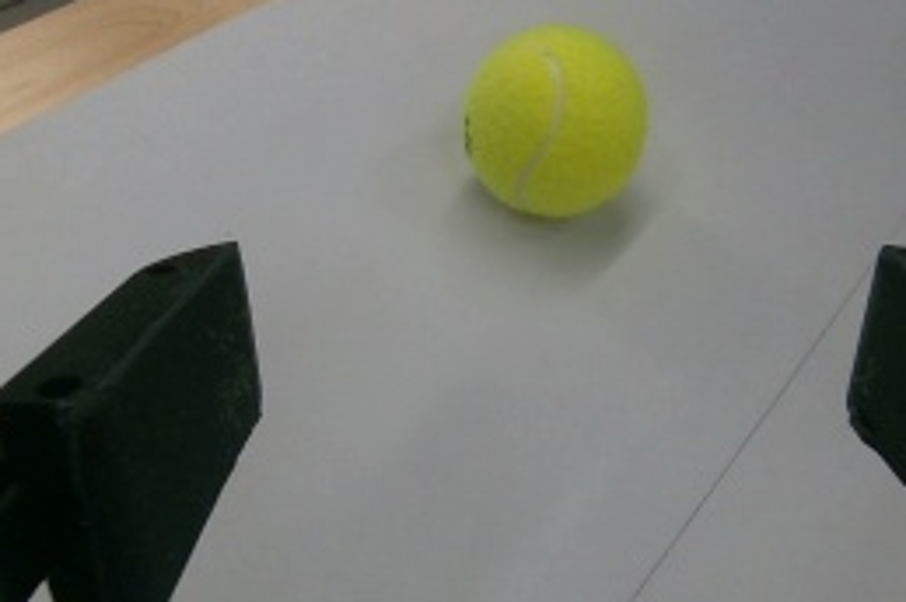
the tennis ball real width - 0.061 m.
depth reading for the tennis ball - 0.247 m.
